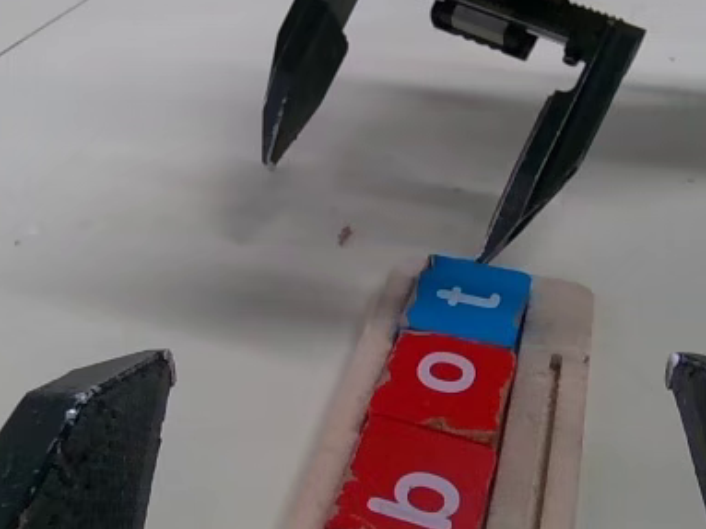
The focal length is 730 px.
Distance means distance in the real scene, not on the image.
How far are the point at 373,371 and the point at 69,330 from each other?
88 mm

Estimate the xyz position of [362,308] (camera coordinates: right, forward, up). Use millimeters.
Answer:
(3, 215, -13)

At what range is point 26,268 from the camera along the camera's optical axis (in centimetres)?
22.7

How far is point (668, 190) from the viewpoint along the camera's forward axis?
0.856 ft

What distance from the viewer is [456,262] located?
0.701ft

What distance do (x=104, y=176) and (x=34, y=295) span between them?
2.59 inches

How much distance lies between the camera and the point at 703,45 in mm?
363

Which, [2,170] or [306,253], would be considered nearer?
[306,253]

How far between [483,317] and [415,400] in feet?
0.115

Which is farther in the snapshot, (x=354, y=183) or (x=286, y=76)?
(x=354, y=183)

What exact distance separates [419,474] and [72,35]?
30.6 cm

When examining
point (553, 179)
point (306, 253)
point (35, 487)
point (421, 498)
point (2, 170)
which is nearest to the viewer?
point (35, 487)

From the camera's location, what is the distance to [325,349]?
0.662 ft

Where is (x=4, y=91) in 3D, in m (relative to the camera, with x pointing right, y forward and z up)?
(-0.151, 0.321, 0.075)

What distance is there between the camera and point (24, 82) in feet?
1.075

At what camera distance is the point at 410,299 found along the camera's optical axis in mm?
213

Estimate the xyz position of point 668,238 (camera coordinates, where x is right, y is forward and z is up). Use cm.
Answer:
(10.4, 23.9, 0.8)

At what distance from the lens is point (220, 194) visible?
0.851ft

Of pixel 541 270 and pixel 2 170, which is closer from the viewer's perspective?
pixel 541 270

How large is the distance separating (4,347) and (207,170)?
10.2 cm

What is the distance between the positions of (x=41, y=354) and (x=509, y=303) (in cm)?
13.0

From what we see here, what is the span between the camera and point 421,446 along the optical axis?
0.533 ft

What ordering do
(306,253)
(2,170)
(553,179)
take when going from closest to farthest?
(553,179) → (306,253) → (2,170)
